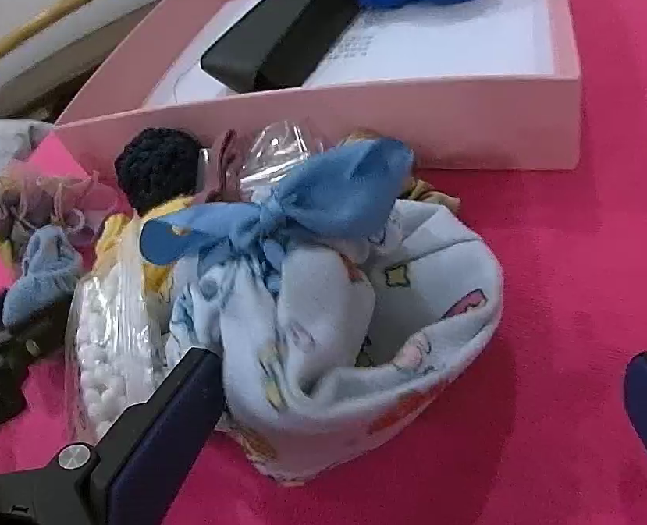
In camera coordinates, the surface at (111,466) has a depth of 7.5 centimetres.
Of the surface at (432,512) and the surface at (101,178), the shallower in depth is the surface at (432,512).
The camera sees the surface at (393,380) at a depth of 11.5 centimetres.
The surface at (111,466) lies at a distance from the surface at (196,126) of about 17.0 centimetres.
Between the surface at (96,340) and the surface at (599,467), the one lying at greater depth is the surface at (96,340).
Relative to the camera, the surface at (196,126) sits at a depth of 21.4 centimetres.
